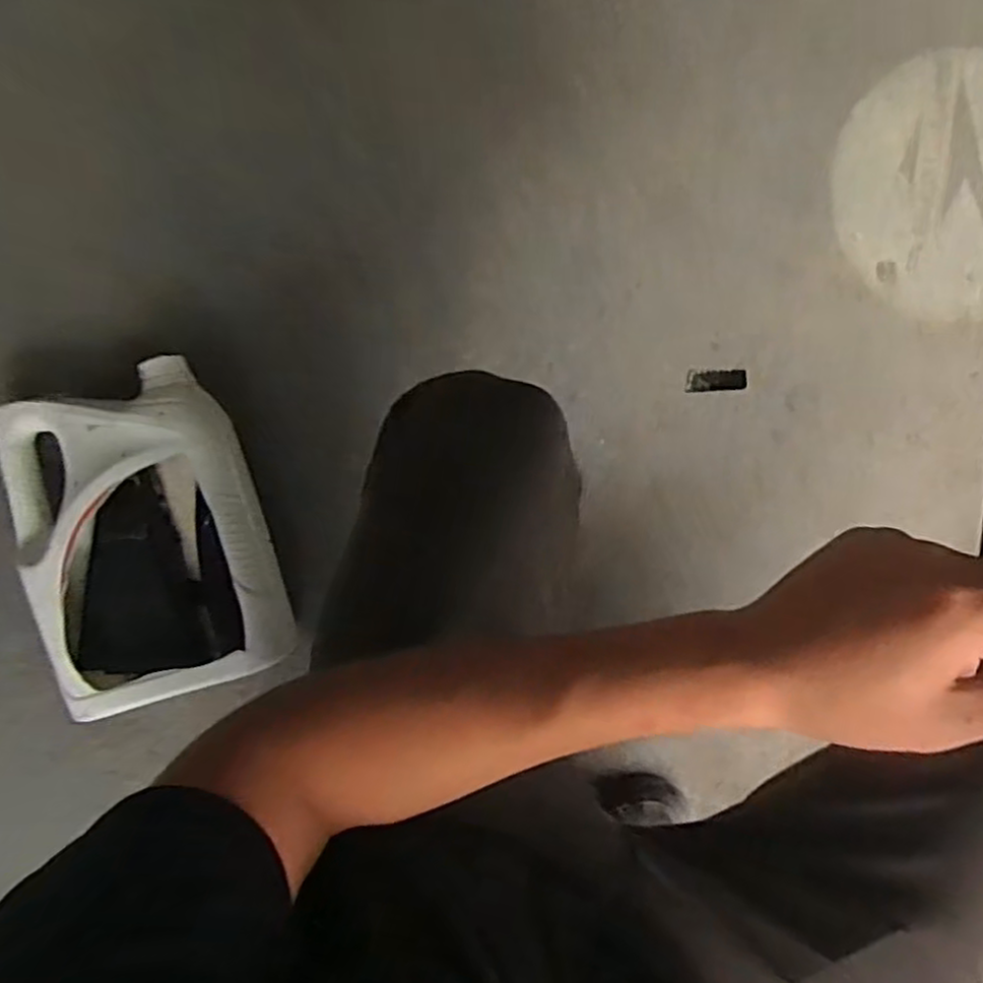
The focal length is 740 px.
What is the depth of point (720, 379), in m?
0.728
